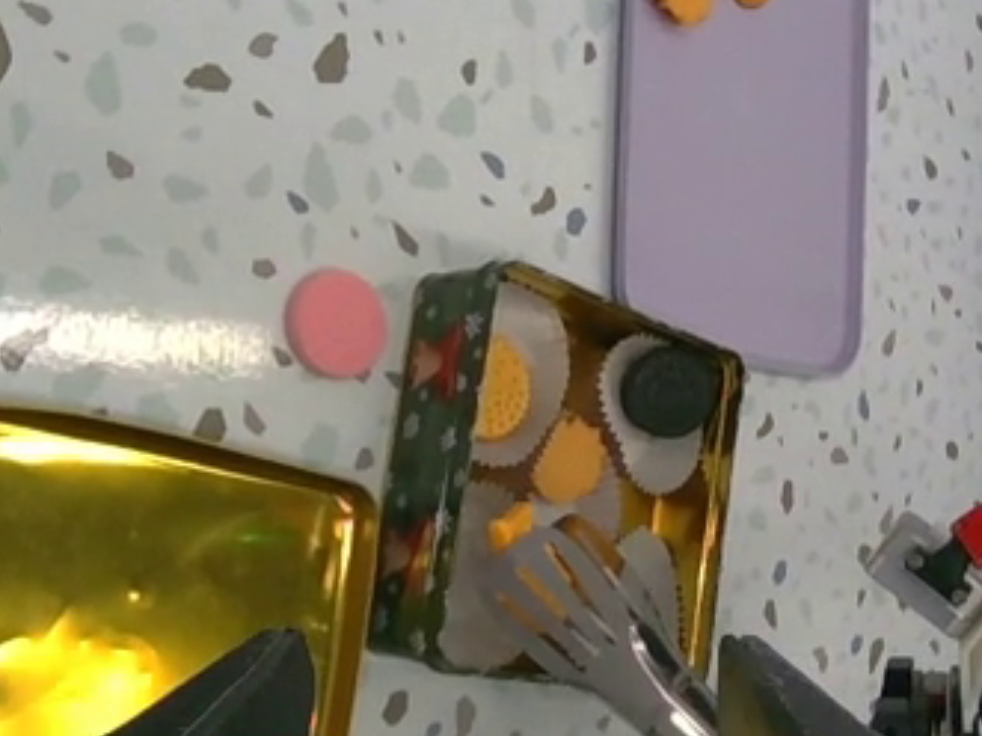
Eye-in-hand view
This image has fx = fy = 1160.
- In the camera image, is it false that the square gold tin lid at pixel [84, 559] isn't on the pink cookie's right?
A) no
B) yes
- A) no
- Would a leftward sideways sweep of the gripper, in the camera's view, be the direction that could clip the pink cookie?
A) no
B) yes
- B) yes
